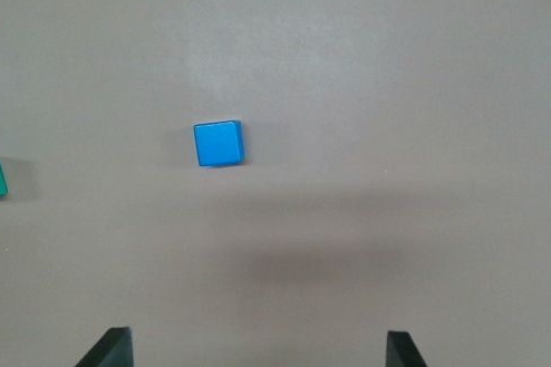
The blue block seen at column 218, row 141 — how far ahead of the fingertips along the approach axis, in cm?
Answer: Around 35.7cm
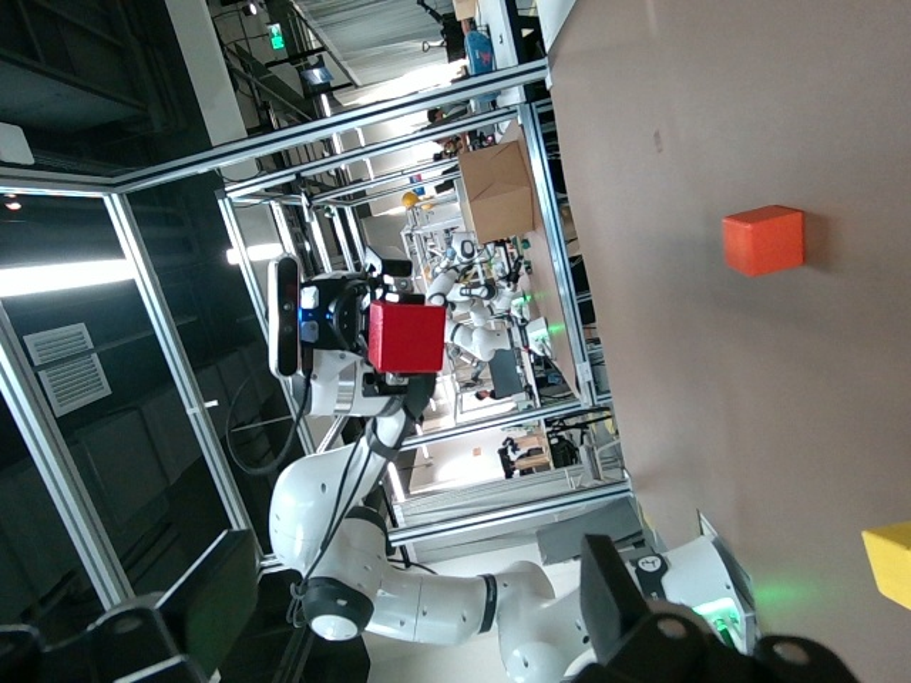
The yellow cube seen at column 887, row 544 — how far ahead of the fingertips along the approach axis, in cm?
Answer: Around 21.5cm
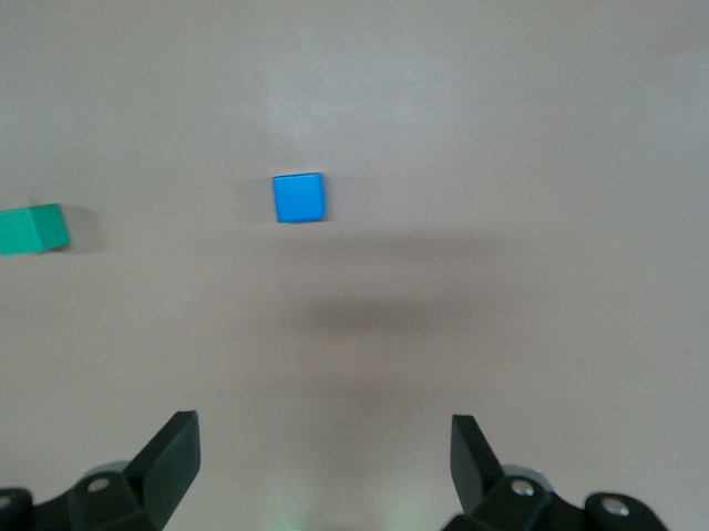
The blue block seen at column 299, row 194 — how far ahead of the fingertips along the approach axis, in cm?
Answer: Around 31.3cm
